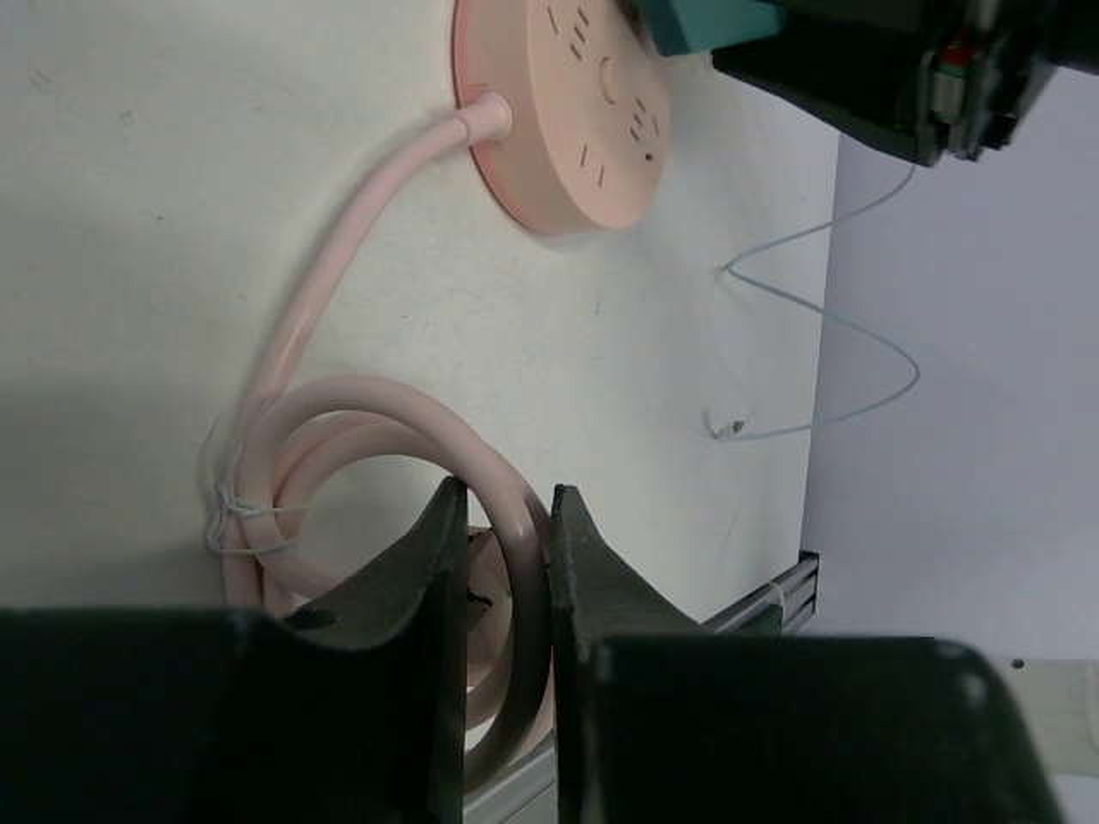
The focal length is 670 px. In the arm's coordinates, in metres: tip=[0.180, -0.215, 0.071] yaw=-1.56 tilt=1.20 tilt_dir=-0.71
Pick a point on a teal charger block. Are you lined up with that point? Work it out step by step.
Teal charger block: at (684, 26)
Where the gripper would land if lowered vertically: (332, 468)
Gap right in the picture ≈ 0.105 m
Gap up in the picture ≈ 0.141 m
Picture right, in the arm's axes = (cos(yaw), sin(yaw)) = (cos(-1.56), sin(-1.56)) = (0.011, -1.000)
Picture up, in the arm's axes = (-sin(yaw), cos(yaw)) = (1.000, 0.011)
Move = gap right × picture right + gap up × picture up = 0.105 × (0.011, -1.000) + 0.141 × (1.000, 0.011) = (0.142, -0.103) m
New position = tip + move = (0.180, -0.215) + (0.142, -0.103) = (0.322, -0.318) m
Distance to move = √(0.142² + (-0.103)²) = 0.175 m
Lined up (within 0.02 m)? 0.175 ≥ 0.02, so no
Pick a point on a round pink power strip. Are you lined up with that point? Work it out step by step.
Round pink power strip: at (574, 67)
Where the gripper would land if lowered vertically: (332, 468)
Gap right in the picture ≈ 0.069 m
Gap up in the picture ≈ 0.120 m
Picture right, in the arm's axes = (cos(yaw), sin(yaw)) = (cos(-1.56), sin(-1.56)) = (0.011, -1.000)
Picture up, in the arm's axes = (-sin(yaw), cos(yaw)) = (1.000, 0.011)
Move = gap right × picture right + gap up × picture up = 0.069 × (0.011, -1.000) + 0.120 × (1.000, 0.011) = (0.121, -0.068) m
New position = tip + move = (0.180, -0.215) + (0.121, -0.068) = (0.301, -0.283) m
Distance to move = √(0.121² + (-0.068)²) = 0.139 m
Lined up (within 0.02 m)? 0.139 ≥ 0.02, so no
